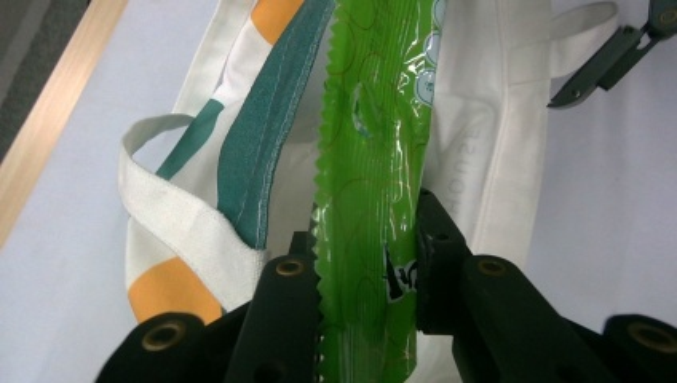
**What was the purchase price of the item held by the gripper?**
The price cannot be determined from the photo.

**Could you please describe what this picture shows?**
A shiny green packet is held between the black jaws of a gripper above a white fabric item with teal and orange patches, which lies on a pale surface.

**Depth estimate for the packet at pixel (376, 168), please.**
8.1 cm

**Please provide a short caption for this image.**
Gripper holding a green packet over patterned fabric

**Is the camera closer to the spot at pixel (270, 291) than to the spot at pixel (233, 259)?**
yes

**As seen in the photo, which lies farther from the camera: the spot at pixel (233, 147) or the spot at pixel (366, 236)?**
the spot at pixel (233, 147)

